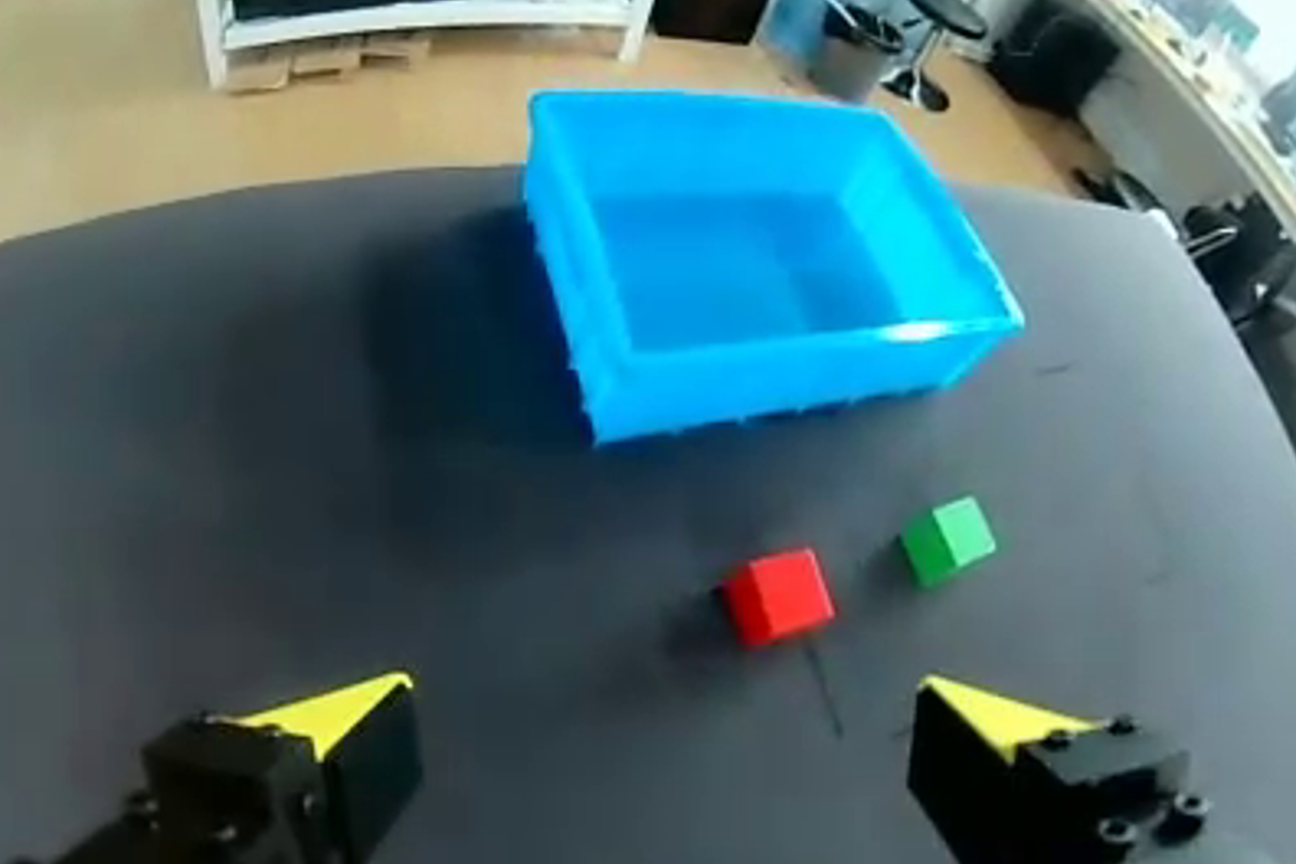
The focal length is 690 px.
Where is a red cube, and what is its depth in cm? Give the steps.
Position in the image: (774, 594)
Edges: (733, 611), (823, 581)
Apparent size = √((823 − 733)² + (611 − 581)²) = 95 px
Real size ≈ 3.8 cm
Depth = focal length × real size ÷ apparent size = 690 × 3.8 ÷ 95 = 27.6 cm
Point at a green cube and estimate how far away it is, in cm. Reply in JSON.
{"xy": [954, 535], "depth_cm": 29.6}
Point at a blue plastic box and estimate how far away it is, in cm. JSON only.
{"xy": [751, 256], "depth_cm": 38.2}
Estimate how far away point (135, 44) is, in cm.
129.8
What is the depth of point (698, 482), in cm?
30.9
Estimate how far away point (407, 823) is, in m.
0.210
